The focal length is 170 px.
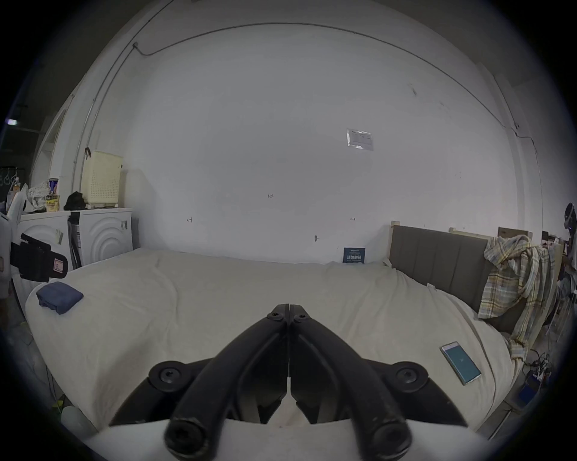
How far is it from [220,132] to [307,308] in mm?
1347

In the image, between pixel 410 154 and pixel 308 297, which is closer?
pixel 308 297

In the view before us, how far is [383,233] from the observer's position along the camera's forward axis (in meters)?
1.22

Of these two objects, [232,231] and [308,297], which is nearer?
[308,297]

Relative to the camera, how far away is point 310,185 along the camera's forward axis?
1.19m

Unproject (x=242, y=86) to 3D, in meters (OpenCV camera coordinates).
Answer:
(-0.393, -1.242, 1.095)

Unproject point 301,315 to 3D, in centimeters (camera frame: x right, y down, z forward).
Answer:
(0.8, 4.9, 9.2)

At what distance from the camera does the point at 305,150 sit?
116.4cm

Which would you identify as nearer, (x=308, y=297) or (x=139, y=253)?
(x=308, y=297)

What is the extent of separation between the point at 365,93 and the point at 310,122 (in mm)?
658

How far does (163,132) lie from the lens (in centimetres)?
113.4

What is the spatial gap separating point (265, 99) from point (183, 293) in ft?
4.73

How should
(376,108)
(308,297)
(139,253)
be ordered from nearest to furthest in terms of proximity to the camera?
(308,297) → (139,253) → (376,108)

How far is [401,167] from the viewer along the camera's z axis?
1170 millimetres

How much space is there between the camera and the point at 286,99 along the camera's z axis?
1116 millimetres

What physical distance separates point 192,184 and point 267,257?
0.83 m

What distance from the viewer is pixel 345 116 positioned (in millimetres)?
1132

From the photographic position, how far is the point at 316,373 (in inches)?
2.27

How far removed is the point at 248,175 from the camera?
1.18 m

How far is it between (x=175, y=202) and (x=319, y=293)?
50.49 inches

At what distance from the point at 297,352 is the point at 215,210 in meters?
1.27

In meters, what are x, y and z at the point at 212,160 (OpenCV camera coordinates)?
(-0.585, -0.545, 1.168)

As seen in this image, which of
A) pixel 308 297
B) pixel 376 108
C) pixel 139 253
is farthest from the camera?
pixel 376 108
